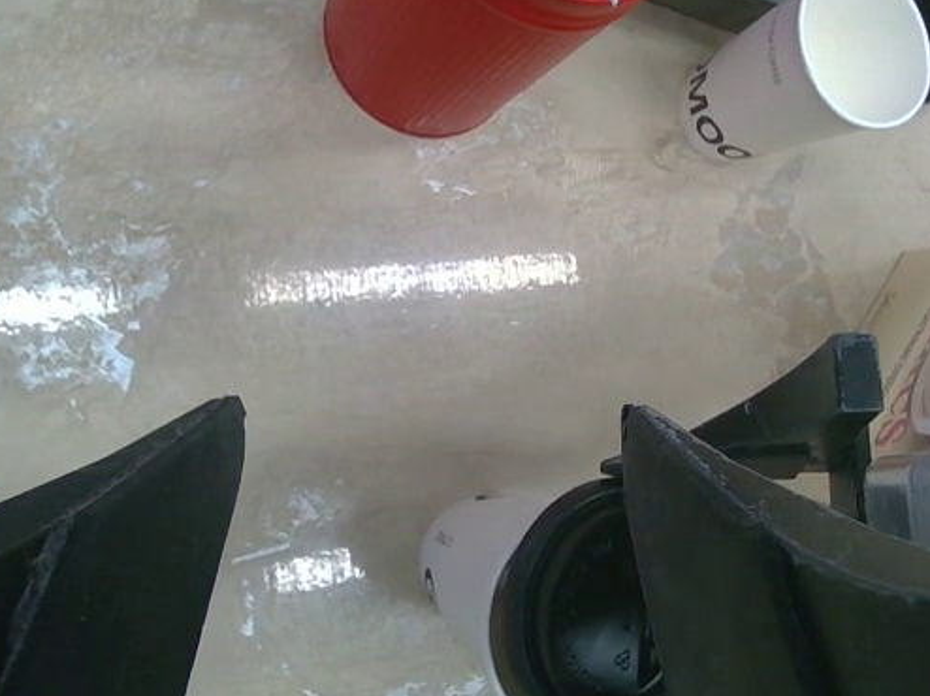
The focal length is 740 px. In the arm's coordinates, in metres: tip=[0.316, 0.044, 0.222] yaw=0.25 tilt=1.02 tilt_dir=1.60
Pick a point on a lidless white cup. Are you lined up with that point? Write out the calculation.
Lidless white cup: pixel (836, 64)
Spot straight below the gripper: (290, 407)
Error right in the image ≈ 0.258 m
Error up in the image ≈ 0.177 m
Image right, in the arm's axes = (cos(yaw), sin(yaw)) = (cos(0.25), sin(0.25)) = (0.969, 0.247)
Image up, in the arm's axes = (-sin(yaw), cos(yaw)) = (-0.247, 0.969)
Move = error right × image right + error up × image up = 0.258 × (0.969, 0.247) + 0.177 × (-0.247, 0.969) = (0.206, 0.235) m
New position = tip + move = (0.316, 0.044) + (0.206, 0.235) = (0.522, 0.279) m
Distance to move = √(0.206² + 0.235²) = 0.313 m
Lined up (within 0.02 m)? 0.313 ≥ 0.02, so no
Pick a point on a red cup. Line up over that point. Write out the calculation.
Red cup: pixel (439, 32)
Spot straight below the gripper: (290, 407)
Error right in the image ≈ 0.037 m
Error up in the image ≈ 0.145 m
Image right, in the arm's axes = (cos(yaw), sin(yaw)) = (cos(0.25), sin(0.25)) = (0.969, 0.247)
Image up, in the arm's axes = (-sin(yaw), cos(yaw)) = (-0.247, 0.969)
Move = error right × image right + error up × image up = 0.037 × (0.969, 0.247) + 0.145 × (-0.247, 0.969) = (0.000, 0.150) m
New position = tip + move = (0.316, 0.044) + (0.000, 0.150) = (0.316, 0.194) m
Distance to move = √(0.000² + 0.150²) = 0.150 m
Lined up to begin with (within 0.02 m)? 0.150 ≥ 0.02, so no
